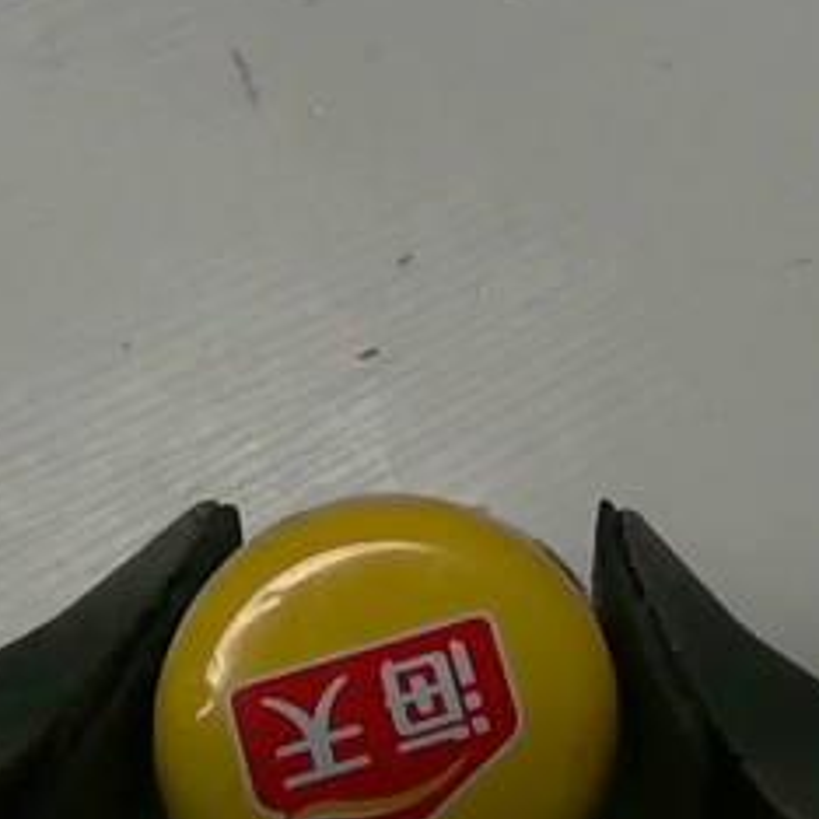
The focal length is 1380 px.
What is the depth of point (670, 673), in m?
0.10
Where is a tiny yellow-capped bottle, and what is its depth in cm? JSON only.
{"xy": [386, 687], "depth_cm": 10.1}
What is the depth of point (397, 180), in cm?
30.0
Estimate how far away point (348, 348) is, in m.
0.29
